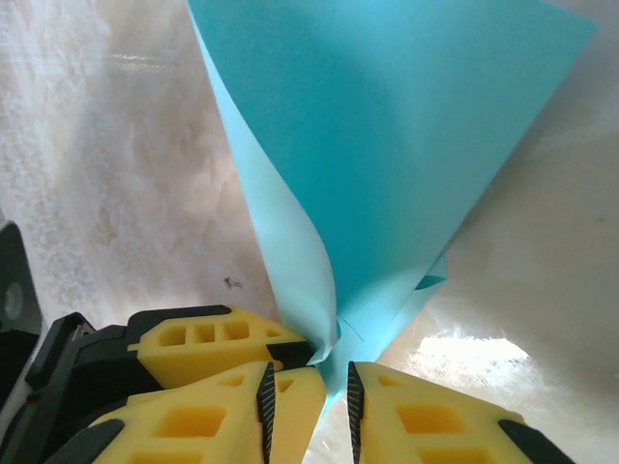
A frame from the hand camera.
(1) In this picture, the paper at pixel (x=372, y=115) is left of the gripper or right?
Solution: Right
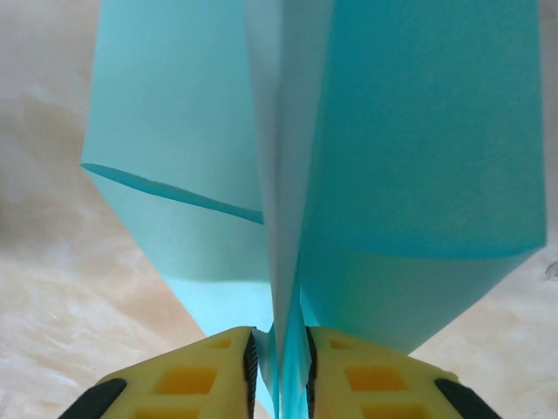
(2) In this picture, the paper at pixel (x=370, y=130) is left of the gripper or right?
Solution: Right
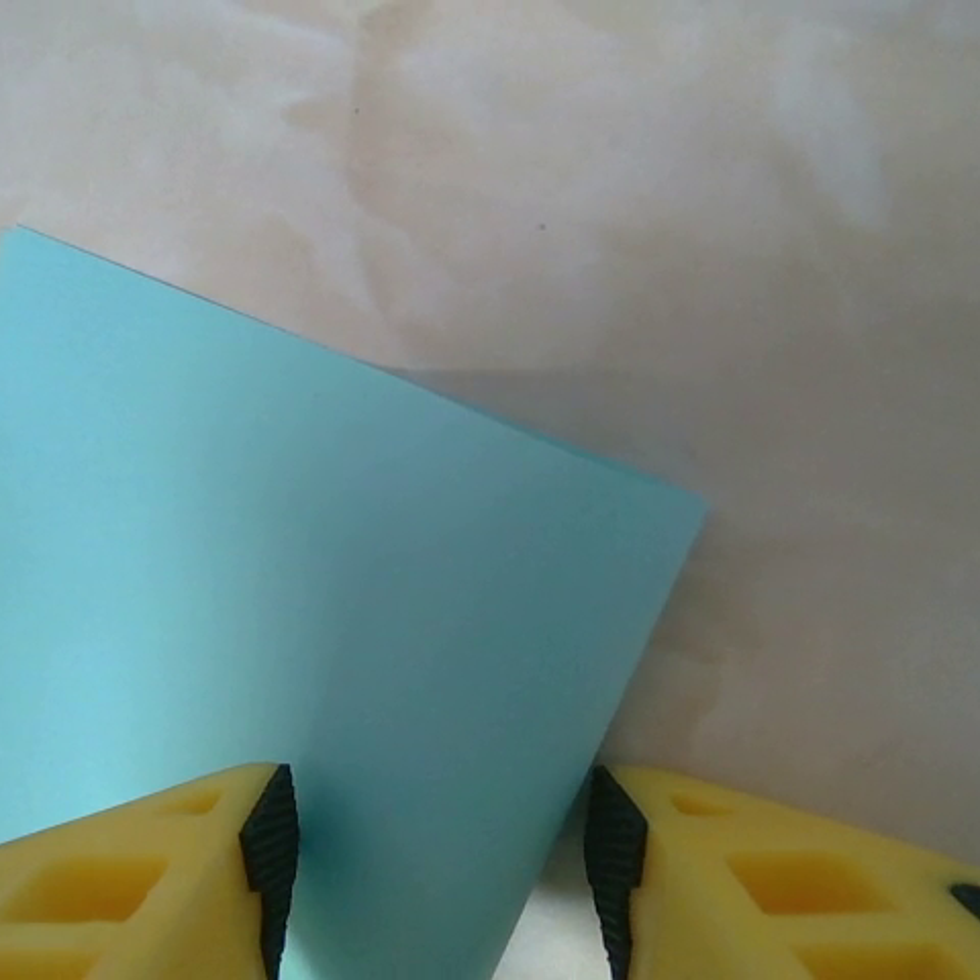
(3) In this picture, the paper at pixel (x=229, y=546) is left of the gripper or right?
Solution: Left
